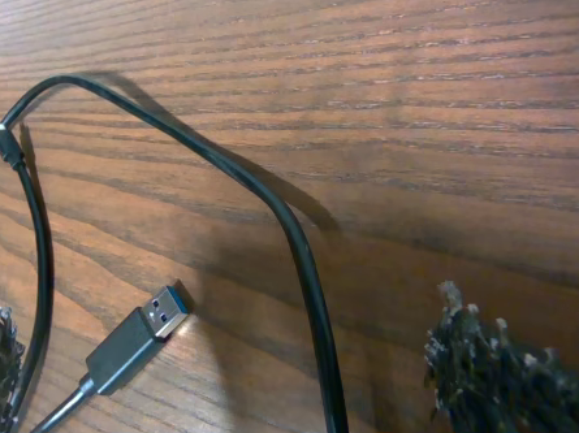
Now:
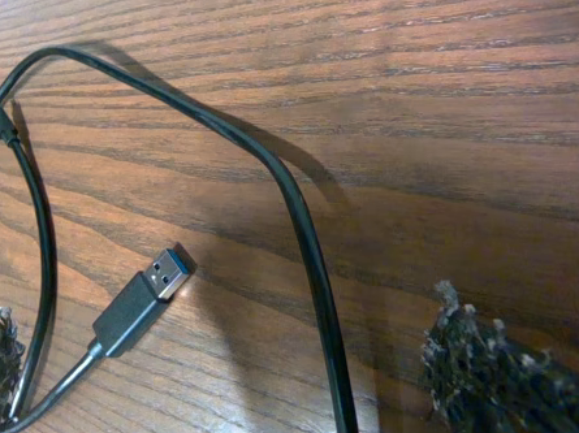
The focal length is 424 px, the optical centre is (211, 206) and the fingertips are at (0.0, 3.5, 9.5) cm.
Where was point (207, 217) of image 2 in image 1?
[209, 257]
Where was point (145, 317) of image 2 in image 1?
[140, 355]
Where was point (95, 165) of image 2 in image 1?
[99, 195]
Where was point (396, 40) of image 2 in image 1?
[407, 94]
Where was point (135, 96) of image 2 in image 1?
[145, 129]
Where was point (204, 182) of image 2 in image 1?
[209, 221]
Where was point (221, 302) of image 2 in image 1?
[219, 345]
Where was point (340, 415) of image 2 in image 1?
out of view
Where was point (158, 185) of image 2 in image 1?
[161, 220]
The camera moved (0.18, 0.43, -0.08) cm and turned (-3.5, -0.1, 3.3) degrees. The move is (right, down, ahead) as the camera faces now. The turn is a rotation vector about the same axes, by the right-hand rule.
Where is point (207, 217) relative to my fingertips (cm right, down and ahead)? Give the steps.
Match in image 1: (209, 257)
Lens distortion: small
With the camera's turn undone = (209, 257) rotated by (3.5, 0.1, -3.3) degrees = (212, 231)
Disparity in y = 231 − 217 = 14 px
Pixels from centre = 231 − 206 = 25 px
Depth = (focal length × move down − pixels from centre × move ahead) ÷ disparity = (424 × 0.43 − 25 × (-0.08)) ÷ 14 = (182.32 − (-2)) ÷ 14 = 184.32 ÷ 14 = 13.2 cm
Right of the camera = (x − centre x) × depth ÷ focal length = (207 − 211) × 13.2 ÷ 424 = -0.1 cm
Down from the camera = (y − centre y) × depth ÷ focal length = (217 − 206) × 13.2 ÷ 424 = 0.3 cm
From the fingertips = (right, down, depth) − fingertips = (-0.1, 0.3, 13.2) − (0.0, 3.5, 9.5) = (-0.1, -3.2, 3.7) cm
Between the fingers? no
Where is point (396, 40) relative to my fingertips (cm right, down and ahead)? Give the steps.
Match in image 1: (407, 94)
Lens distortion: small
With the camera's turn undone = (407, 94) rotated by (3.5, 0.1, -3.3) degrees = (404, 54)
Disparity in y = 54 − 40 = 14 px
Pixels from centre = 54 − 206 = -152 px
Depth = (focal length × move down − pixels from centre × move ahead) ÷ disparity = (424 × 0.43 − (-152) × (-0.08)) ÷ 14 = (182.32 − 12.16) ÷ 14 = 170.16 ÷ 14 = 12.2 cm
Right of the camera = (x − centre x) × depth ÷ focal length = (396 − 211) × 12.2 ÷ 424 = 5.3 cm
Down from the camera = (y − centre y) × depth ÷ focal length = (40 − 206) × 12.2 ÷ 424 = -4.8 cm
From the fingertips = (right, down, depth) − fingertips = (5.3, -4.8, 12.2) − (0.0, 3.5, 9.5) = (5.3, -8.3, 2.7) cm
Between the fingers? no
